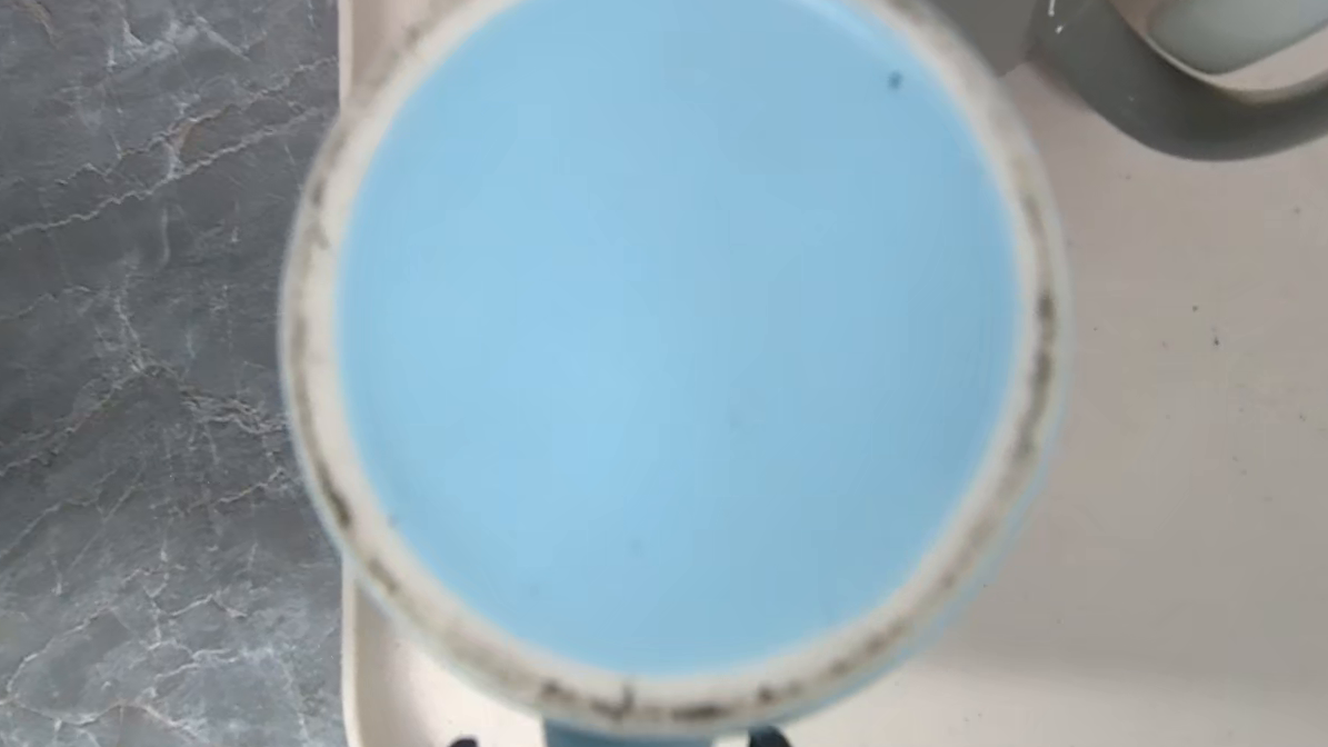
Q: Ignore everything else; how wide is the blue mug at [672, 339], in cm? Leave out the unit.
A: 5.6
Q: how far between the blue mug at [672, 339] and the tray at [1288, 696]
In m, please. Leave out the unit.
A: 0.157
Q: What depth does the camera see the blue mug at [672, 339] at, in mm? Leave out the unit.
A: 57
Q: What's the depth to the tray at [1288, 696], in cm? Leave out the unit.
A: 13.8
